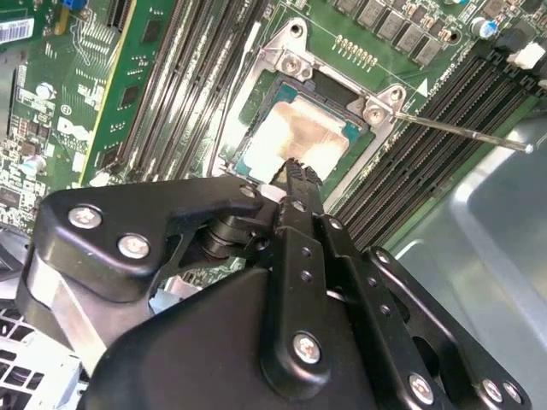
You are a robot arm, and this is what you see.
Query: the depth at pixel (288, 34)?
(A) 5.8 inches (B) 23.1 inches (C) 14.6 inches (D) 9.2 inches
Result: (A) 5.8 inches
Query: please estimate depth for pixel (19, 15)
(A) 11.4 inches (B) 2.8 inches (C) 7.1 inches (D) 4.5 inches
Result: (D) 4.5 inches
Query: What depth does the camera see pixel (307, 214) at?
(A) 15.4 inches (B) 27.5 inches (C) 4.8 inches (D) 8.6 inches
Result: (C) 4.8 inches
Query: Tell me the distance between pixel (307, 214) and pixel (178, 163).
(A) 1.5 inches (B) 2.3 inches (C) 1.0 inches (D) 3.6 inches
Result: (D) 3.6 inches
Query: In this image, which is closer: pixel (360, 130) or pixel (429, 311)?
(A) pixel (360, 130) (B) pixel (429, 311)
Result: (B) pixel (429, 311)
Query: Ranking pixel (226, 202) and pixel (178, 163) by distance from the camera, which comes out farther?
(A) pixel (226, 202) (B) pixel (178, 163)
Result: (B) pixel (178, 163)
